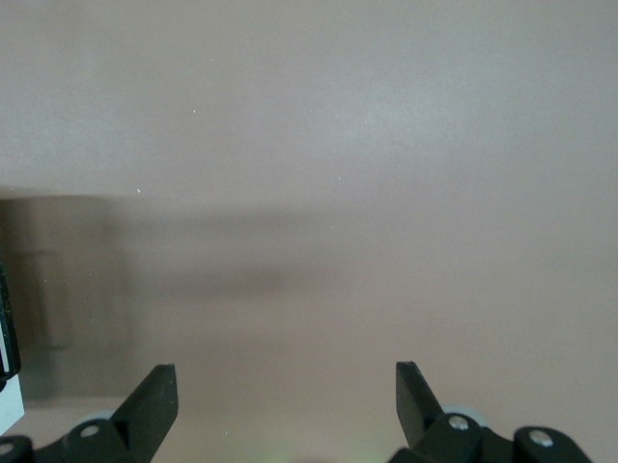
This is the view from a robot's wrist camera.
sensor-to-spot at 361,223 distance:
0.57 meters
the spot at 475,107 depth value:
0.53 meters
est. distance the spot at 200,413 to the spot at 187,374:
0.08 meters
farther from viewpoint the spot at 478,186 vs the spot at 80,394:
the spot at 80,394
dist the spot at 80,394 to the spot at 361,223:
0.58 meters
